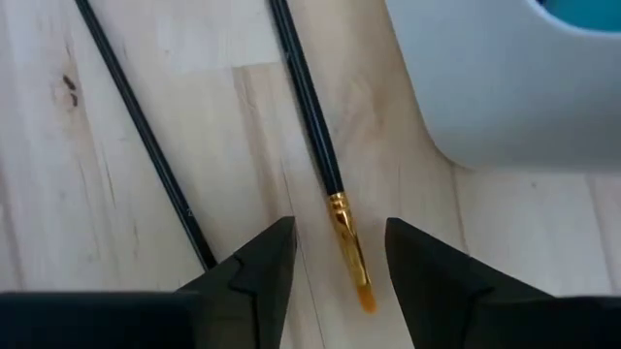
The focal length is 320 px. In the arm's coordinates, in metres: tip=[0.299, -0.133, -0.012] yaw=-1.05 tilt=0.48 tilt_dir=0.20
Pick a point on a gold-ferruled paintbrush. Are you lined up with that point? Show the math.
Gold-ferruled paintbrush: at (325, 170)
Going straight down, the gripper lands at: (340, 229)
Gap right in the image ≈ -0.006 m
Gap up in the image ≈ 0.020 m
Image right, in the arm's axes = (cos(yaw), sin(yaw)) = (cos(-1.05), sin(-1.05)) = (0.498, -0.867)
Image up, in the arm's axes = (-sin(yaw), cos(yaw)) = (0.867, 0.498)
Move = gap right × image right + gap up × image up = -0.006 × (0.498, -0.867) + 0.020 × (0.867, 0.498) = (0.014, 0.015) m
Target = tip + move = (0.299, -0.133) + (0.014, 0.015) = (0.313, -0.118) m
Distance to move = √(0.014² + 0.015²) = 0.021 m
Lined up (within 0.02 m)? 0.021 ≥ 0.02, so no
